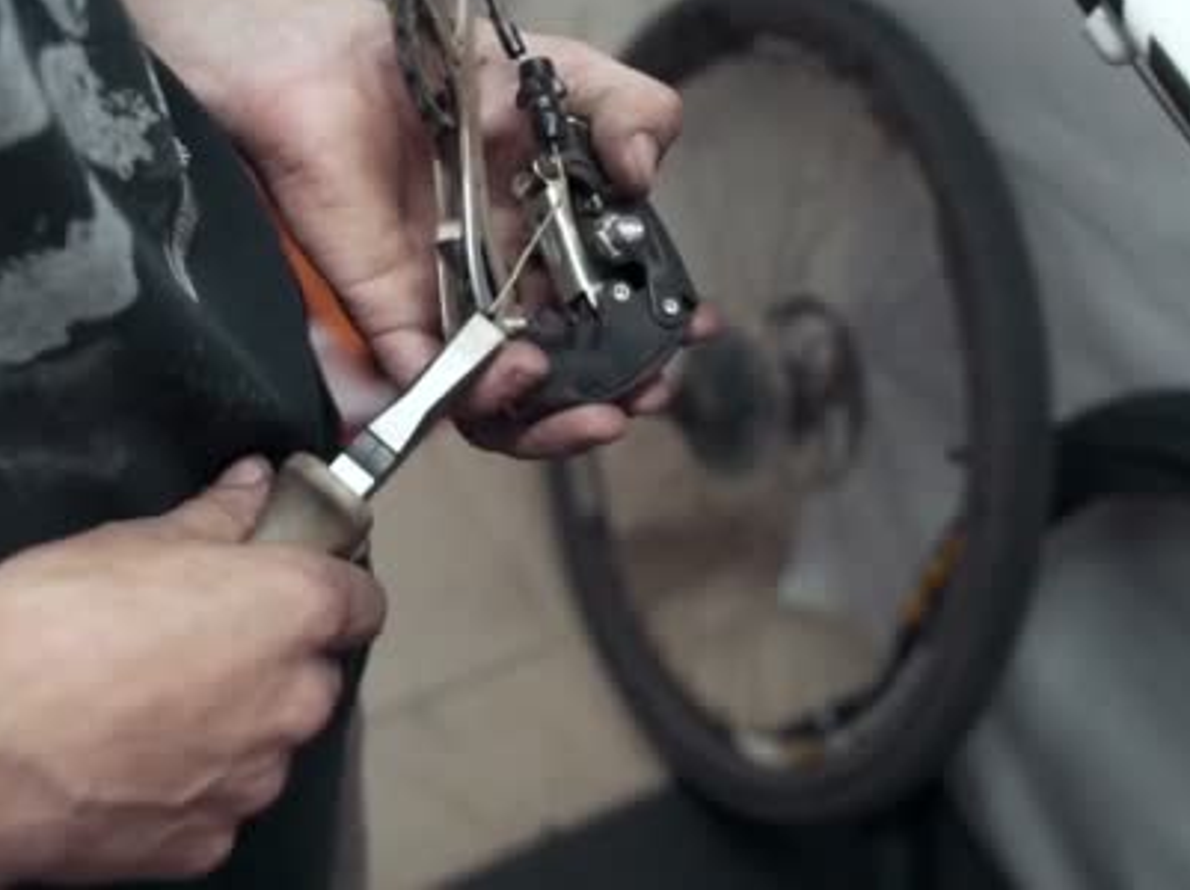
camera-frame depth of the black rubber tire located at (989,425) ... 174.6 cm.
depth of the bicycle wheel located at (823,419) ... 212.6 cm.
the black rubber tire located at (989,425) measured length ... 56.8 cm.
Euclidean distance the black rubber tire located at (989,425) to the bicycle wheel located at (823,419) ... 38.5 cm.
